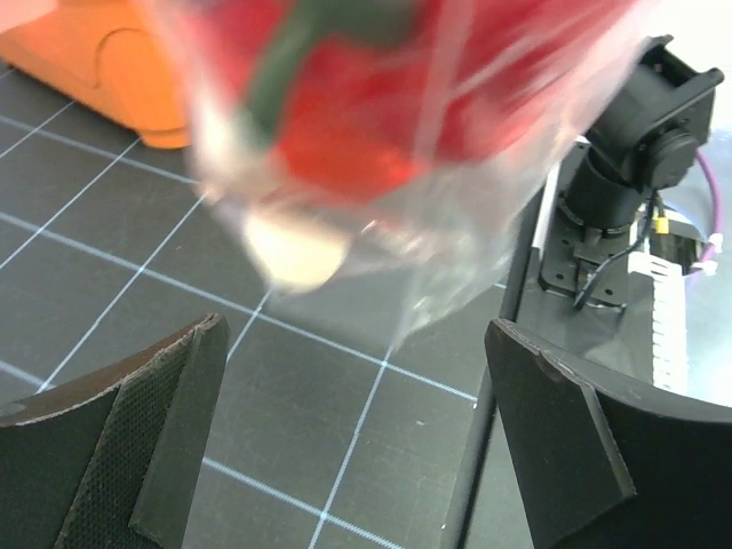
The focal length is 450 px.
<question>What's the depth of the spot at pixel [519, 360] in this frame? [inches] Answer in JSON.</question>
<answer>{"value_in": 4.7}</answer>
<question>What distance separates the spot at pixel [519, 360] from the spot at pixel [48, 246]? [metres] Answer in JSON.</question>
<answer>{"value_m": 0.410}</answer>
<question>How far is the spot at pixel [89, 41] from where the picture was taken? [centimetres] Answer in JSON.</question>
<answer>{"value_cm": 35.3}</answer>
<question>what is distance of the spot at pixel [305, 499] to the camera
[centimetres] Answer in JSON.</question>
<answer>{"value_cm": 27.6}</answer>
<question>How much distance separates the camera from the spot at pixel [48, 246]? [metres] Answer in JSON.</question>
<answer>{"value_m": 0.380}</answer>
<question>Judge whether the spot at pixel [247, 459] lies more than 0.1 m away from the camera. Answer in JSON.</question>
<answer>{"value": true}</answer>
